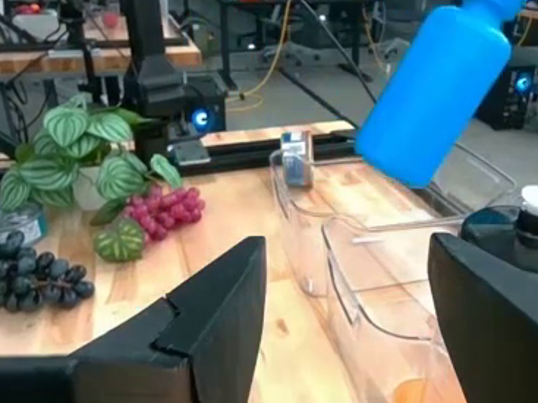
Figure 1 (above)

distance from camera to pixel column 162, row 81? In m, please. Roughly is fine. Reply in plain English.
Depth: 0.67 m.
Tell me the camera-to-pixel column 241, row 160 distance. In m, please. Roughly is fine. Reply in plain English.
0.80 m or so.
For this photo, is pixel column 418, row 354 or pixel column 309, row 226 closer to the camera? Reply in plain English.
It looks like pixel column 418, row 354 is nearer.
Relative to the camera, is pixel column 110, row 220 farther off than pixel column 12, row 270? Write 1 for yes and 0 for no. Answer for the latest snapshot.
1
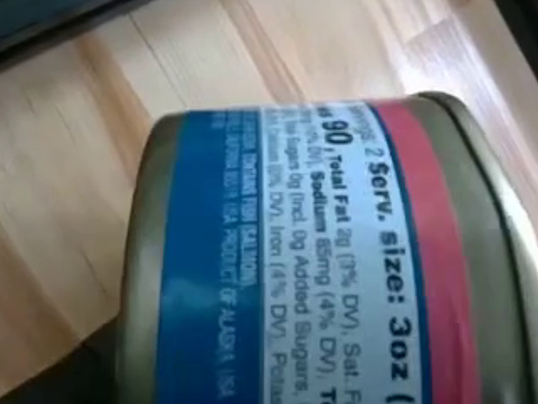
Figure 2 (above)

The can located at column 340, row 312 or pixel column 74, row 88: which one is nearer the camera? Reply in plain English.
Should be the can located at column 340, row 312.
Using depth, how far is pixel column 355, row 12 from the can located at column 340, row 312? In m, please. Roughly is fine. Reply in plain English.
0.12 m
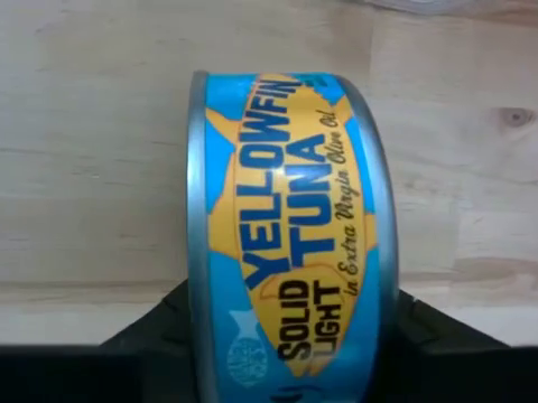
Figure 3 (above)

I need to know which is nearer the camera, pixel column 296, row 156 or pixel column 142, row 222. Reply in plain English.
That's pixel column 296, row 156.
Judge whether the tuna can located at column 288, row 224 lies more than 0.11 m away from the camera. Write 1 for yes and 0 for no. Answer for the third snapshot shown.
0
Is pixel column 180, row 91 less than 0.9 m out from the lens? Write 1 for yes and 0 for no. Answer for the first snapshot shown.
1
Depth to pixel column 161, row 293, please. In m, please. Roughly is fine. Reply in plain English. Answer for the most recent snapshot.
I'd say 0.14 m.
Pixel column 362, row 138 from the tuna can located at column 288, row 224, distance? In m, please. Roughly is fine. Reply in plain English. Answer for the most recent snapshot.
About 0.02 m.
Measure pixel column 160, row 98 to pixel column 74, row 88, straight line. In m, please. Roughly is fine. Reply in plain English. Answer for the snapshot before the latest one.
Just about 0.02 m.
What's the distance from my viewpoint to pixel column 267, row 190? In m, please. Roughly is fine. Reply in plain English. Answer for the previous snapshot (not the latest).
Looks like 0.07 m.
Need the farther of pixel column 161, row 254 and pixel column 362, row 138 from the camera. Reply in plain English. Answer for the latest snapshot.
Pixel column 161, row 254 is the more distant one.
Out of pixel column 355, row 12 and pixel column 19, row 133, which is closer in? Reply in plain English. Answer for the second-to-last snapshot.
It looks like pixel column 19, row 133 is nearer.
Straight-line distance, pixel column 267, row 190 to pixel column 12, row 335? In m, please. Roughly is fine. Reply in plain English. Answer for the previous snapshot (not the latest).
Roughly 0.07 m.
